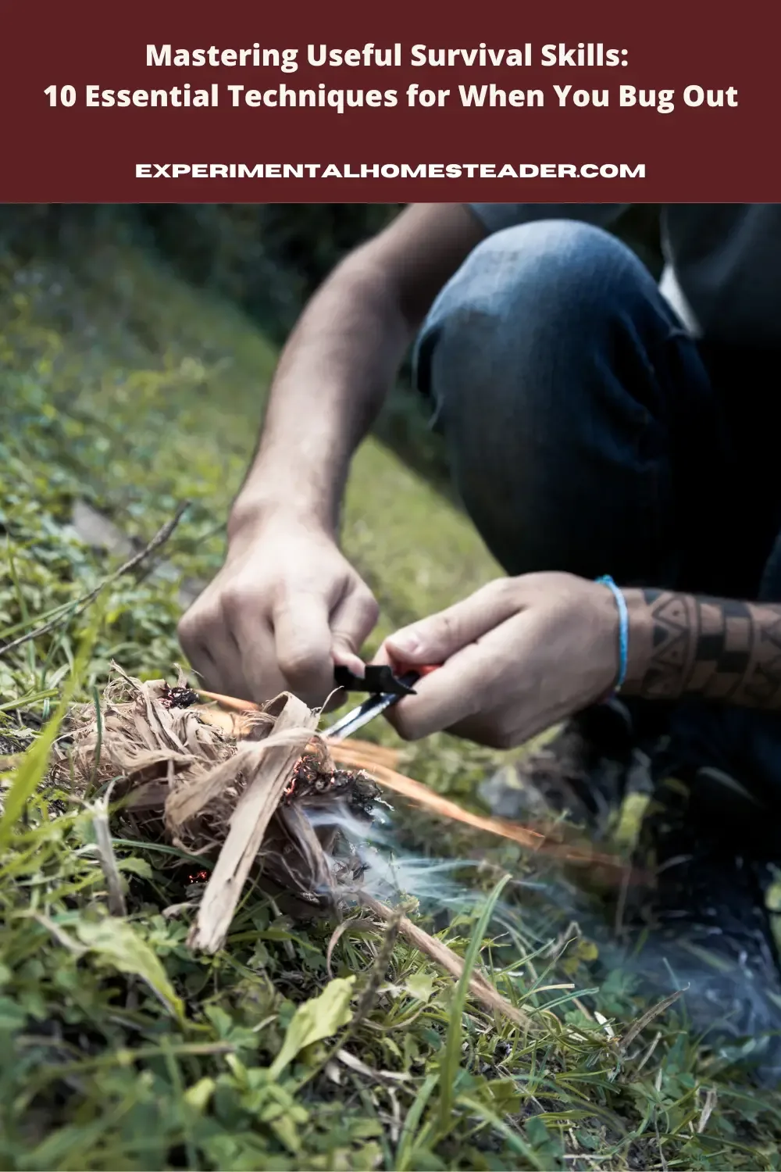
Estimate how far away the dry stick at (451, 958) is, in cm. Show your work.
Opposite edges: (363, 892), (526, 1029)
Real size ~ 7.3 cm
Size in pixels = sqrt((526 - 363)**2 + (1029 - 892)**2) = 213 px
Focal length ~ 1270 px
Distance from the camera = focal length * real size / size in pixels = 1270 * 7.3 / 213 = 43.5 cm
